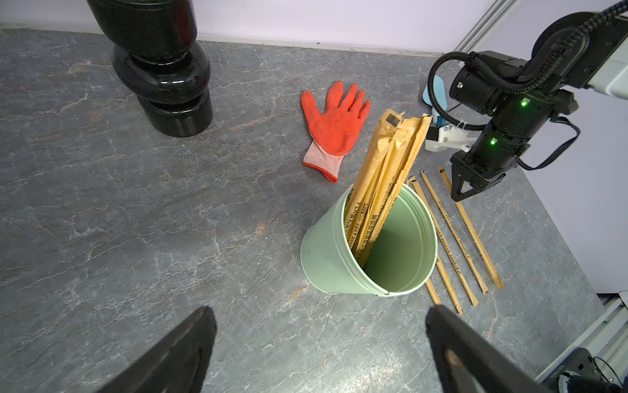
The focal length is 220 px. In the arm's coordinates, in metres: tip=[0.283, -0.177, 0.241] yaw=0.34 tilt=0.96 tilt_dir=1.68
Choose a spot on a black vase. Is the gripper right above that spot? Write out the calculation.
Black vase: pixel (160, 62)
Where the gripper would land: (264, 311)
Gap right in the image ≈ -0.146 m
Gap up in the image ≈ 0.231 m
Image right, in the arm's axes = (cos(yaw), sin(yaw)) = (cos(0.34), sin(0.34)) = (0.943, 0.333)
Image up, in the arm's axes = (-sin(yaw), cos(yaw)) = (-0.333, 0.943)
Move = gap right × image right + gap up × image up = -0.146 × (0.943, 0.333) + 0.231 × (-0.333, 0.943) = (-0.215, 0.169) m
New position = tip + move = (0.283, -0.177) + (-0.215, 0.169) = (0.068, -0.008) m
Distance to move = √((-0.215)² + 0.169²) = 0.273 m
Lined up (within 0.02 m)? 0.273 ≥ 0.02, so no
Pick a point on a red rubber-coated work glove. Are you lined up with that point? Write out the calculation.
Red rubber-coated work glove: pixel (334, 127)
Where the gripper would land: (264, 311)
Gap right in the image ≈ 0.102 m
Gap up in the image ≈ 0.296 m
Image right, in the arm's axes = (cos(yaw), sin(yaw)) = (cos(0.34), sin(0.34)) = (0.943, 0.333)
Image up, in the arm's axes = (-sin(yaw), cos(yaw)) = (-0.333, 0.943)
Move = gap right × image right + gap up × image up = 0.102 × (0.943, 0.333) + 0.296 × (-0.333, 0.943) = (-0.002, 0.313) m
New position = tip + move = (0.283, -0.177) + (-0.002, 0.313) = (0.281, 0.136) m
Distance to move = √((-0.002)² + 0.313²) = 0.313 m
Lined up (within 0.02 m)? 0.313 ≥ 0.02, so no
